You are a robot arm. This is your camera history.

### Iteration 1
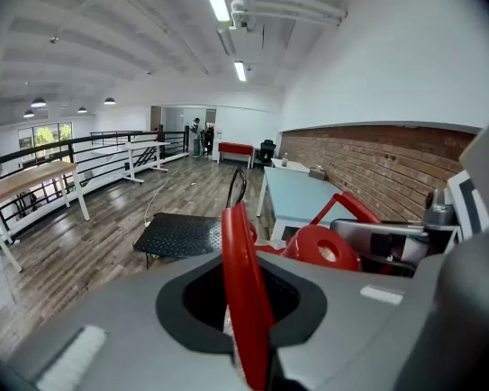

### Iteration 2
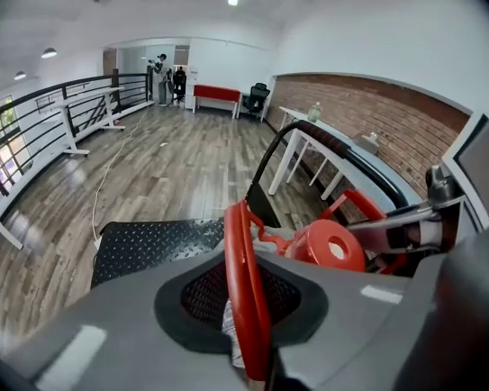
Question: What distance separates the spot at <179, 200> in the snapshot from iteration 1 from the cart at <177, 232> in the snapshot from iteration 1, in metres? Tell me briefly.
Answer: 1.0 m or so.

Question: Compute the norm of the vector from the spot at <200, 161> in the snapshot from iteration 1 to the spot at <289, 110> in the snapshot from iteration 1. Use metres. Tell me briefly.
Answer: Estimated: 3.3 m.

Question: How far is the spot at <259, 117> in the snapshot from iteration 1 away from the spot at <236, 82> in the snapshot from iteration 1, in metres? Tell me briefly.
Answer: About 1.6 m.

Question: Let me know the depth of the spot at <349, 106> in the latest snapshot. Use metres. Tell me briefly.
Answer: The depth is 1.1 m.

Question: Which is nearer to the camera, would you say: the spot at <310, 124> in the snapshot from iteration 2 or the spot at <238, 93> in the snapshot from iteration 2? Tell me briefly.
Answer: Should be the spot at <310, 124> in the snapshot from iteration 2.

